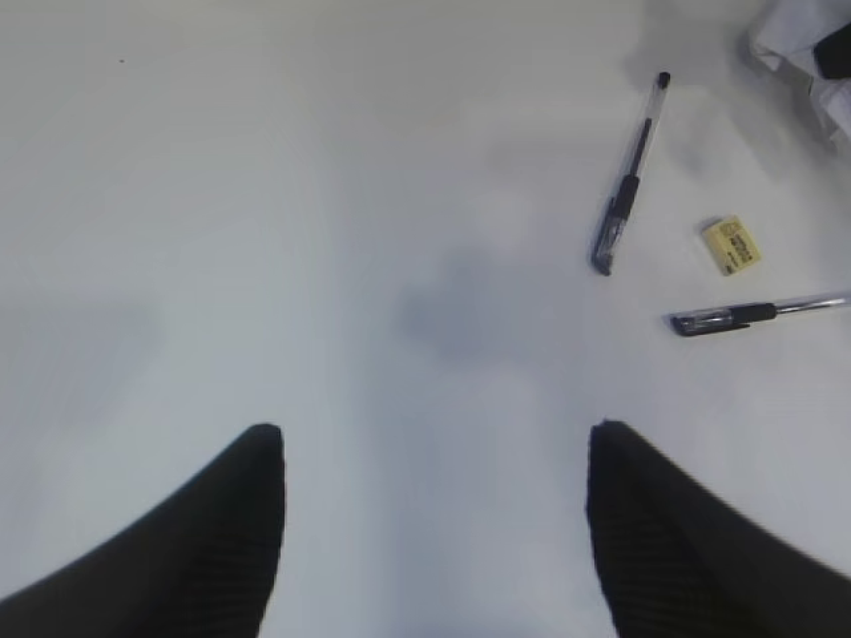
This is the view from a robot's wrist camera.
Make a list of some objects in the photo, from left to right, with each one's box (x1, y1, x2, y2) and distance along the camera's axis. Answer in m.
- black pen: [592, 72, 670, 276]; 0.399 m
- black pen: [669, 291, 851, 336]; 0.396 m
- small yellow block: [702, 217, 761, 275]; 0.405 m

